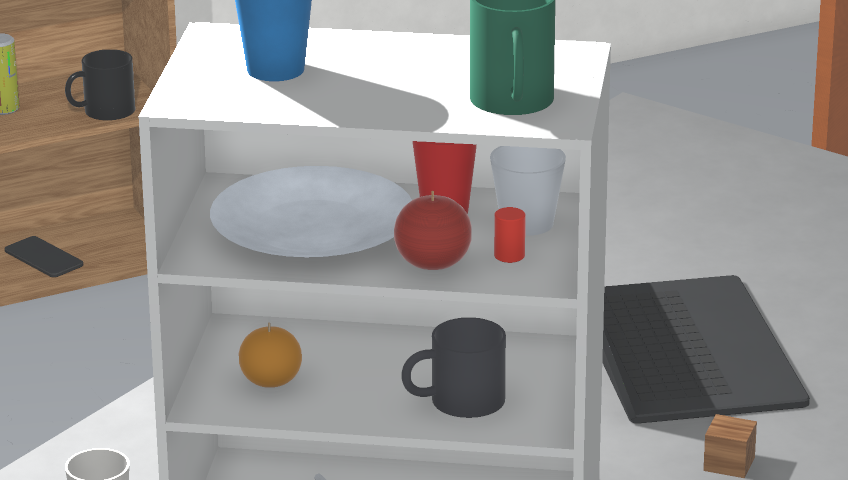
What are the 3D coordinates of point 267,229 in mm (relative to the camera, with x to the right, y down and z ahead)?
(-165, -11, 2985)

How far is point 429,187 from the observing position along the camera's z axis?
117.68 inches

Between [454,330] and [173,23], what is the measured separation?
6.348 feet

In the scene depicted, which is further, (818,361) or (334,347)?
(818,361)

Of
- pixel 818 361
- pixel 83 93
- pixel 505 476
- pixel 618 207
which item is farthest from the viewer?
pixel 83 93

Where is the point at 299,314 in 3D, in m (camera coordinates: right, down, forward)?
(-0.140, 0.084, 3.184)

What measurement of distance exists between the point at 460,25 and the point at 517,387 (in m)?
2.67

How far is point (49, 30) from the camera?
5.01 m

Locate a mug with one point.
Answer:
(512,55)

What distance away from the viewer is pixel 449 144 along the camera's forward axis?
9.697 ft

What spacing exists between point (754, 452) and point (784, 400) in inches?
4.81

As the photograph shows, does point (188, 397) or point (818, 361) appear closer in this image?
point (188, 397)

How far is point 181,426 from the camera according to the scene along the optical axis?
2986mm

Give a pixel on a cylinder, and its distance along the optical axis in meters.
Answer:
(509,234), 2.907 meters

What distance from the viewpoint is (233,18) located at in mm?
5416

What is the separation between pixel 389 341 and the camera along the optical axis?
3.14 metres

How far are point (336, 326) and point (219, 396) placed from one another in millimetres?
196

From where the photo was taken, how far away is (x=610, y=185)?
12.831 ft

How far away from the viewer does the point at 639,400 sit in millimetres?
3366
